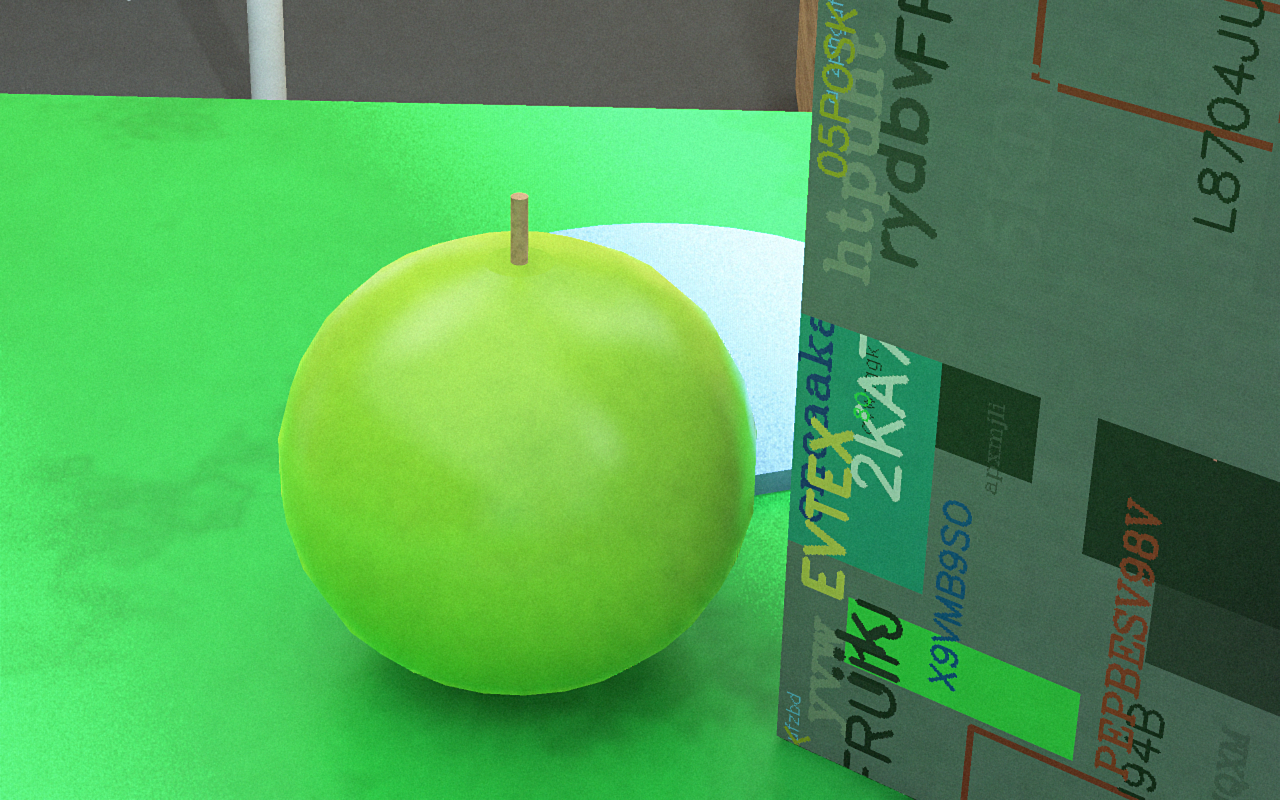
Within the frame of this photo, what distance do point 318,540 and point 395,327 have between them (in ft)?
0.106

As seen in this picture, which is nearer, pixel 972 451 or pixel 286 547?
pixel 972 451

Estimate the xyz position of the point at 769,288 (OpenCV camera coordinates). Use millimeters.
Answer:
(25, -21, 514)

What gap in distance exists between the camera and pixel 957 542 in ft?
1.165

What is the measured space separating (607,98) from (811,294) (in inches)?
75.92

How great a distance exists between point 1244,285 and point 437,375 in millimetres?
111

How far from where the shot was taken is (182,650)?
0.408 metres

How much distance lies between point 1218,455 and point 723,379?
0.082m

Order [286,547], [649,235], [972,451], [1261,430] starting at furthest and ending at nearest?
[649,235], [286,547], [972,451], [1261,430]

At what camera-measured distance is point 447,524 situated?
1.190ft

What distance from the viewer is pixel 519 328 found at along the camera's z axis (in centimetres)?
36.8

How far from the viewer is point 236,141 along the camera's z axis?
22.91 inches

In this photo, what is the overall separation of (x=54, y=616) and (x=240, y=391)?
0.253ft

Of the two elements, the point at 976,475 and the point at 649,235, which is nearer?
the point at 976,475

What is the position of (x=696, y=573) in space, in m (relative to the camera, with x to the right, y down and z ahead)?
(0.008, 0.024, 0.377)

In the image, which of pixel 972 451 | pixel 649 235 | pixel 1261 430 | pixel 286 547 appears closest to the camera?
pixel 1261 430

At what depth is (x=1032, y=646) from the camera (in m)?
0.354

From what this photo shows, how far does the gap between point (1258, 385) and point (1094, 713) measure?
2.22 inches

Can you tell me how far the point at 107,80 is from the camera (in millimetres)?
2278

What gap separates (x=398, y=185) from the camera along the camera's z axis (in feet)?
1.847

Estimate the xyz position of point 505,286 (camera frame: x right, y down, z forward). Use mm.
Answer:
(-19, -16, 374)

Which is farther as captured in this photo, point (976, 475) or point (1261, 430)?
point (976, 475)

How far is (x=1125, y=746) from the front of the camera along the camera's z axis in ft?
1.148
